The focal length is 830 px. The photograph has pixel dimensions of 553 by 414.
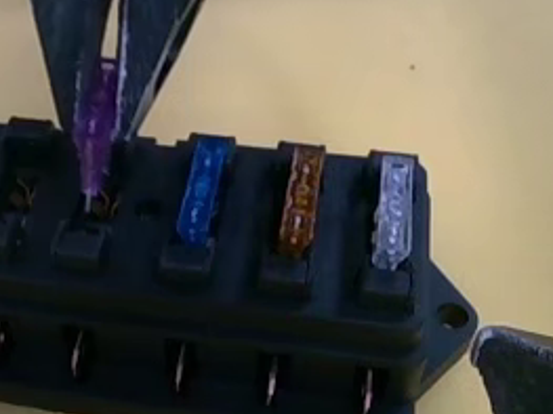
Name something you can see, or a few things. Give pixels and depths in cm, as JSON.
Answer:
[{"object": "purple fuse", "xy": [97, 129], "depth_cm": 12.9}]

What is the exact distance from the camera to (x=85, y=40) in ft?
0.396

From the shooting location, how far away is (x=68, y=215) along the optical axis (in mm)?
141

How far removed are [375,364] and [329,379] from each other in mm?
10

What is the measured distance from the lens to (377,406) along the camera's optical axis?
14.7cm

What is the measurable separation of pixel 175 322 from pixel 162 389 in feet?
0.052

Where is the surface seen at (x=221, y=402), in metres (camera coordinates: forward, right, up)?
(0.144, -0.010, -0.034)

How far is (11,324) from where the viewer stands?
14.2cm

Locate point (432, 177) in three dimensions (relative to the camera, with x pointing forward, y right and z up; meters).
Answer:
(0.192, 0.033, 0.006)

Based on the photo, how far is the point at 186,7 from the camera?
0.119 metres

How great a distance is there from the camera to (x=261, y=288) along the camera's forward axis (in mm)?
135

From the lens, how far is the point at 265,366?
0.467ft

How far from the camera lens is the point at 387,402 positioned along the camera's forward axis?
14.7 cm

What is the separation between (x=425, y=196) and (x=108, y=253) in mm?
56

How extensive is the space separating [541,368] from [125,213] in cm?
7.5
